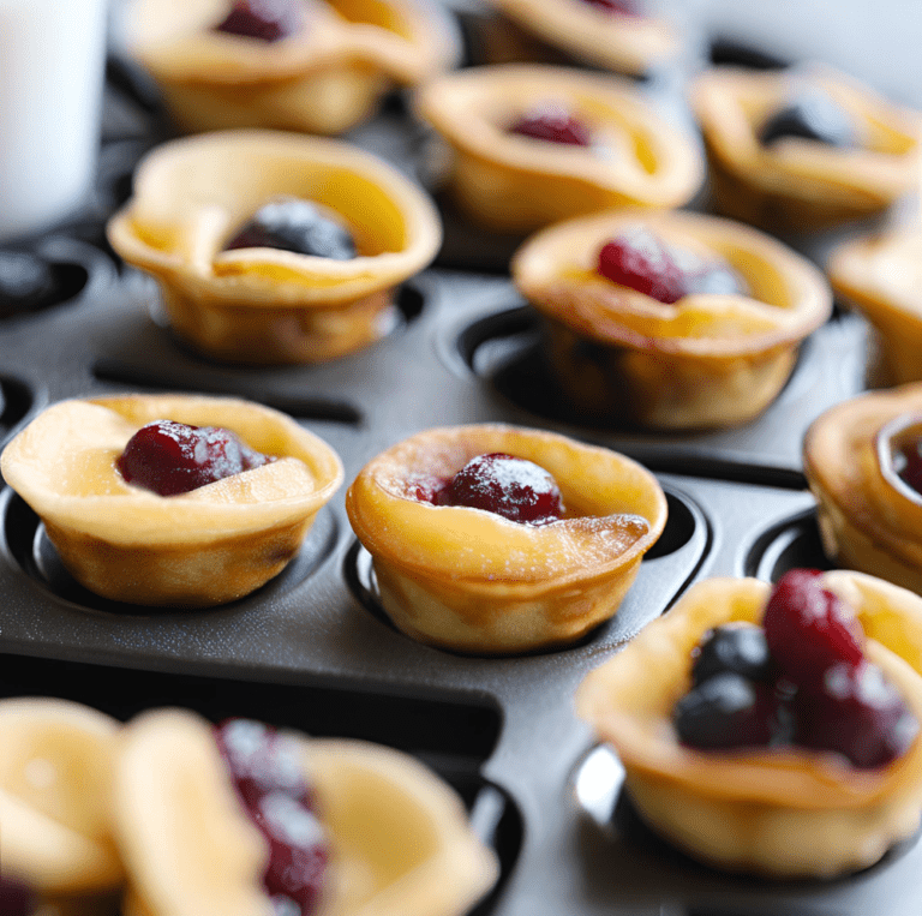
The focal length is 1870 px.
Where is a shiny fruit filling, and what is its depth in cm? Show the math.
Location: (794, 682)
Opposite edges: (693, 665), (914, 716)
Size in pixels = sqrt((914 - 693)**2 + (716 - 665)**2) = 227 px
Physical size ~ 3.6 cm
Depth = focal length * physical size / size in pixels = 1870 * 3.6 / 227 = 29.7 cm
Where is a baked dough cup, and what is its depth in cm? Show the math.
Location: (274, 277)
Opposite edges: (111, 225), (427, 263)
Size in pixels = sqrt((427 - 111)**2 + (263 - 225)**2) = 318 px
Physical size ~ 7.0 cm
Depth = focal length * physical size / size in pixels = 1870 * 7.0 / 318 = 41.2 cm
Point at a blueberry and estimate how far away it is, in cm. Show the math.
Location: (295, 231)
Opposite edges: (241, 226), (352, 238)
Size in pixels = sqrt((352 - 241)**2 + (238 - 226)**2) = 112 px
Physical size ~ 2.4 cm
Depth = focal length * physical size / size in pixels = 1870 * 2.4 / 112 = 40.1 cm
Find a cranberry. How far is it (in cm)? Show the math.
Location: (184, 456)
Opposite edges: (115, 461), (271, 456)
Size in pixels = sqrt((271 - 115)**2 + (461 - 456)**2) = 156 px
Physical size ~ 2.8 cm
Depth = focal length * physical size / size in pixels = 1870 * 2.8 / 156 = 33.6 cm
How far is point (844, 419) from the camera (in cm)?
37.4
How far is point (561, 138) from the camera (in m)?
0.461
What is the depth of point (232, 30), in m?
0.478
